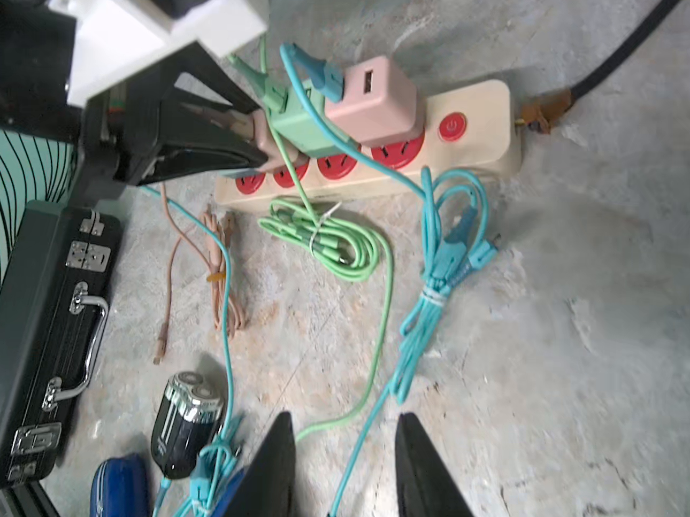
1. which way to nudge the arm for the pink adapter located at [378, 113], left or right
right
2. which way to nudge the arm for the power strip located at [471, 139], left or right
right
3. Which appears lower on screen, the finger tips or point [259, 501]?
point [259, 501]
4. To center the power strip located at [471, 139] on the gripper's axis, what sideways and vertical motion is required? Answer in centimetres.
right 7.2 cm and up 3.9 cm
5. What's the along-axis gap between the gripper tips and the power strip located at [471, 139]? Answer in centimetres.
13.9 cm
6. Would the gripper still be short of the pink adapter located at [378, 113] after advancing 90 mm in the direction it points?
yes
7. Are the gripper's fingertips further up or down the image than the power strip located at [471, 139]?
down
